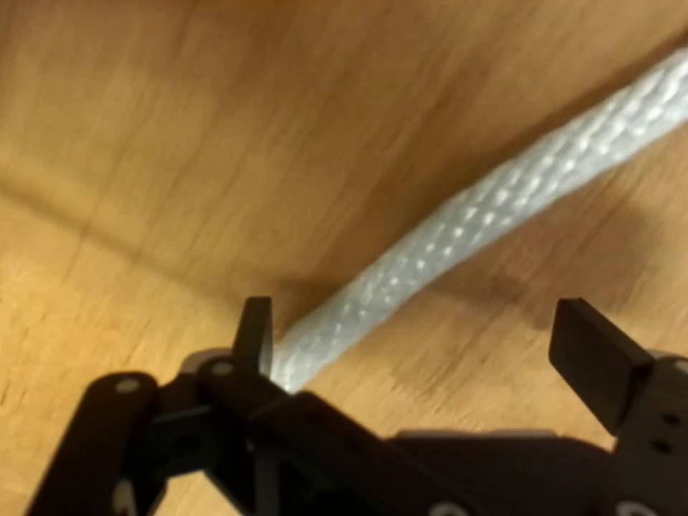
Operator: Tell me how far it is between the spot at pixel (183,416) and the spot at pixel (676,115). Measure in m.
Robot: 0.138 m
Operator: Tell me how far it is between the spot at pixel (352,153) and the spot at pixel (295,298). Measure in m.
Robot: 0.051 m
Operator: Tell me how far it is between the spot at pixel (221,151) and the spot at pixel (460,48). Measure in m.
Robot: 0.071 m
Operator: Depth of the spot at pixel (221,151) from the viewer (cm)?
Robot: 15.0 cm
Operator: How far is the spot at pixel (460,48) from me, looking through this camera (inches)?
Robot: 5.5 in
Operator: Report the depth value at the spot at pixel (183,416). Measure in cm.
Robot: 10.8 cm
